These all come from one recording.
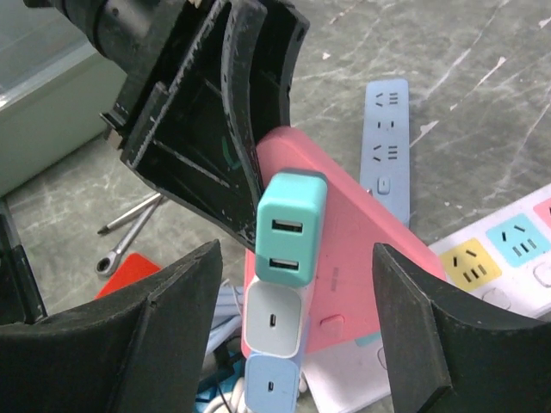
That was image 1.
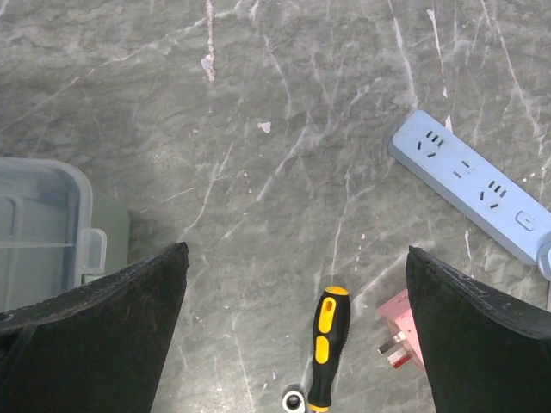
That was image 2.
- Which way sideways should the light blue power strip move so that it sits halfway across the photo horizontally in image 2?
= left
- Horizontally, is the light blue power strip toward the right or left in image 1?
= right
